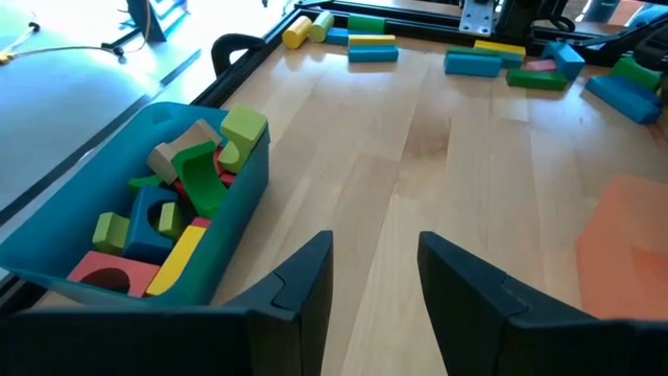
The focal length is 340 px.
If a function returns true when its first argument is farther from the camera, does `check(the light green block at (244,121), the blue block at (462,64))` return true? no
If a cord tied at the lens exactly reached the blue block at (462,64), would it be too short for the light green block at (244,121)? no
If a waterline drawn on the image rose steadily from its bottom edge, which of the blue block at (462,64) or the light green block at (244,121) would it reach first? the light green block
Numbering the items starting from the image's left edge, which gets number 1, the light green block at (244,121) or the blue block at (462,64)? the light green block
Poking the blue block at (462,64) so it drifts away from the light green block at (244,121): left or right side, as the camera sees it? left
